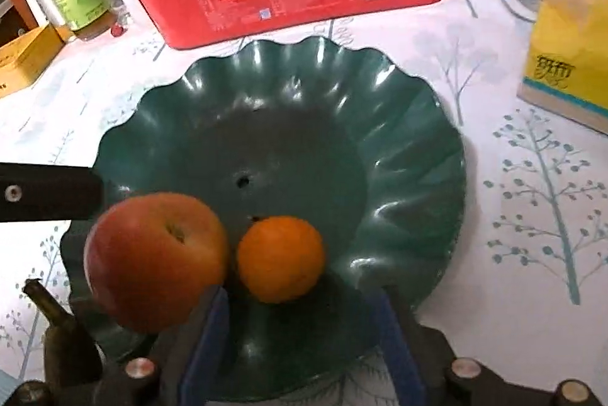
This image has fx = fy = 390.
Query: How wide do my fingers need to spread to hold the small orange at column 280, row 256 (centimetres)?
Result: 3.7 cm
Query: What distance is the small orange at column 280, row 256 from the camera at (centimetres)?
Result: Approximately 15.2 cm.
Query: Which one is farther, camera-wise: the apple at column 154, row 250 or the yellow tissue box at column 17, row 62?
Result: That would be the yellow tissue box.
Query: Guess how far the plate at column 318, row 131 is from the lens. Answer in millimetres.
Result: Around 238 mm.
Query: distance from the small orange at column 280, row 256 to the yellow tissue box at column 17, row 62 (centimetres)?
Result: Looks like 50.4 cm.
